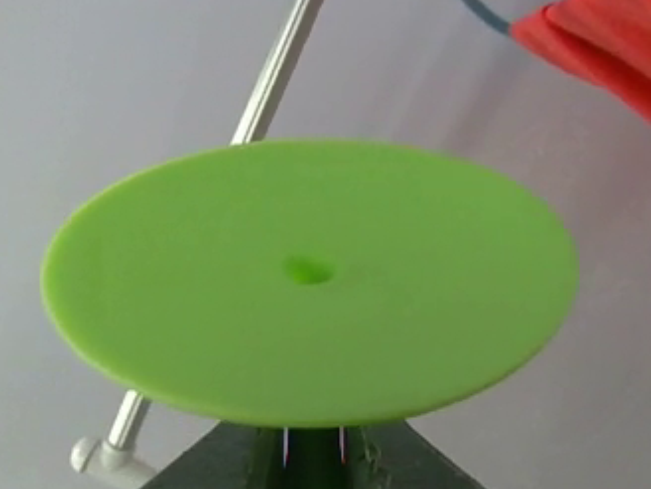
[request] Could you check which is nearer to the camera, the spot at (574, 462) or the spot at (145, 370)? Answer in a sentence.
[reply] Of the spot at (145, 370) and the spot at (574, 462), the one nearer the lens is the spot at (145, 370).
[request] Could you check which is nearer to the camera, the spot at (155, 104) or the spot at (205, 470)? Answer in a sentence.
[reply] Of the spot at (205, 470) and the spot at (155, 104), the one nearer the lens is the spot at (205, 470).
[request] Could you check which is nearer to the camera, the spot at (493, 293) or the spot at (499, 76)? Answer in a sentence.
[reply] Of the spot at (499, 76) and the spot at (493, 293), the one nearer the lens is the spot at (493, 293).
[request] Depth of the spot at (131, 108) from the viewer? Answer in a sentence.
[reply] Along the camera's viewing axis, the spot at (131, 108) is 0.706 meters out.
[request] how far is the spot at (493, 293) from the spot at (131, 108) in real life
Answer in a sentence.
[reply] Between the spot at (131, 108) and the spot at (493, 293), the distance is 0.651 meters.
